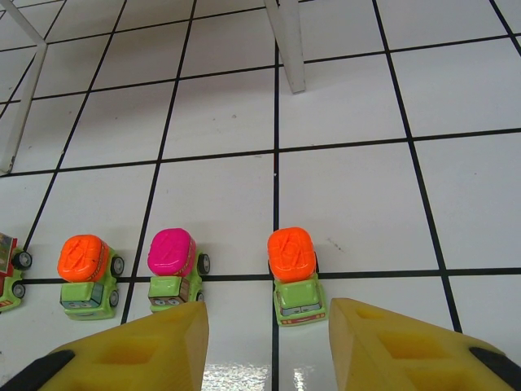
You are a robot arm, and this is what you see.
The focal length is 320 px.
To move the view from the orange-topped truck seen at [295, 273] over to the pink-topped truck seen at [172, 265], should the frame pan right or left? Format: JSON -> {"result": "left"}
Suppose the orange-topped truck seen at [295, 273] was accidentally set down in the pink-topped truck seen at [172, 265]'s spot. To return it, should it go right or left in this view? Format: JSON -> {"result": "right"}
